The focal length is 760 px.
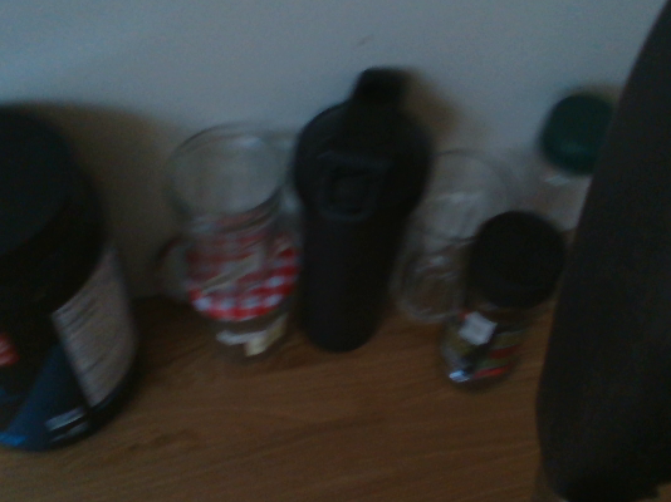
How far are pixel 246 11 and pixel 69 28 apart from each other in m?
0.097

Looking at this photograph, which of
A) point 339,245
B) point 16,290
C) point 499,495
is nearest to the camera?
point 16,290

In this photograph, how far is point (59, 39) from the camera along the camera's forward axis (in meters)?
0.429

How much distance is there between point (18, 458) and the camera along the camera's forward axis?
1.868 ft

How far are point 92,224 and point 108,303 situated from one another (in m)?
0.064

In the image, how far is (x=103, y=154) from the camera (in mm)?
509

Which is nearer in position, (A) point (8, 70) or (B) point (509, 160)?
(A) point (8, 70)

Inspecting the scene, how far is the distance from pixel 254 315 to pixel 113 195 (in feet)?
0.431

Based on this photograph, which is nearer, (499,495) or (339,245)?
(339,245)

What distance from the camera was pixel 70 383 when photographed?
51.2 cm

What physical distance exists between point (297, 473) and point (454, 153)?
0.892 ft

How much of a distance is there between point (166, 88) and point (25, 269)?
0.141 metres

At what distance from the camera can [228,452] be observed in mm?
583

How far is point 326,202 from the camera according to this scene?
46.2 centimetres

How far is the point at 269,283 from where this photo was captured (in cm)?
55.0

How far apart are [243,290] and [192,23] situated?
0.630 ft

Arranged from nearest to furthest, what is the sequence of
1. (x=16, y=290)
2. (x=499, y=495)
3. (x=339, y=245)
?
(x=16, y=290), (x=339, y=245), (x=499, y=495)

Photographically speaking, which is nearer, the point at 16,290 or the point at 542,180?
the point at 16,290

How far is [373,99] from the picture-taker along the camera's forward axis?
474mm

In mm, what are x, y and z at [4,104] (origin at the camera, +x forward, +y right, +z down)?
(458, -196, -87)

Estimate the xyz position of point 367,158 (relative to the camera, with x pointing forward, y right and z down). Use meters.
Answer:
(0.451, 0.019, -0.055)

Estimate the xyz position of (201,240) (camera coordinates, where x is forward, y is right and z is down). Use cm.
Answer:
(51.6, -9.0, -0.7)

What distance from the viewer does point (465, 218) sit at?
56.3 centimetres
